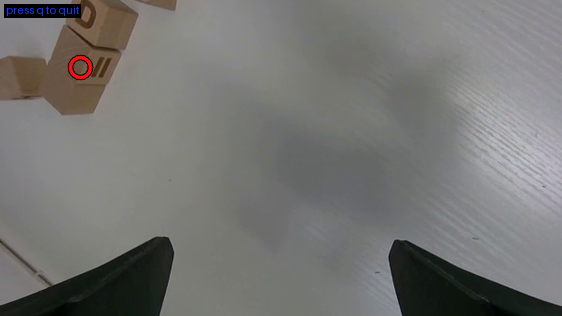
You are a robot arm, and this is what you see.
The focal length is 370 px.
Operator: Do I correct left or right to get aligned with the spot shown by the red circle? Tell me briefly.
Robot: Left, no doubt.
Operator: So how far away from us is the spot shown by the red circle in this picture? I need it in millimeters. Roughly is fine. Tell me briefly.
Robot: The spot shown by the red circle sits about 262 mm away.
